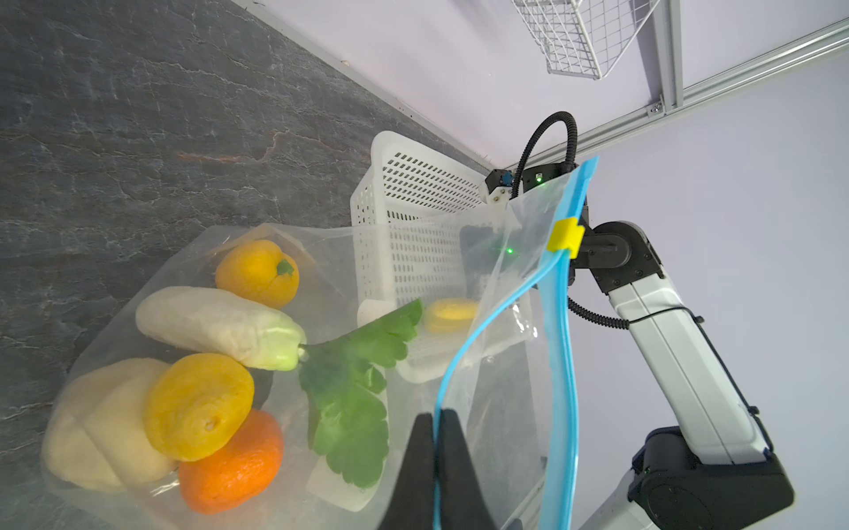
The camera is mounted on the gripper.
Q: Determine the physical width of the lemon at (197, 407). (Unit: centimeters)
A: Probably around 5.2 centimeters.
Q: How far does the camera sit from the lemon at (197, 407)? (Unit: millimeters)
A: Somewhere near 162 millimeters.
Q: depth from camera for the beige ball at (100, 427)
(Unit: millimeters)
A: Close to 163 millimeters.
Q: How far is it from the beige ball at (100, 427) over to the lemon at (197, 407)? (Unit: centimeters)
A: That's roughly 5.5 centimeters.
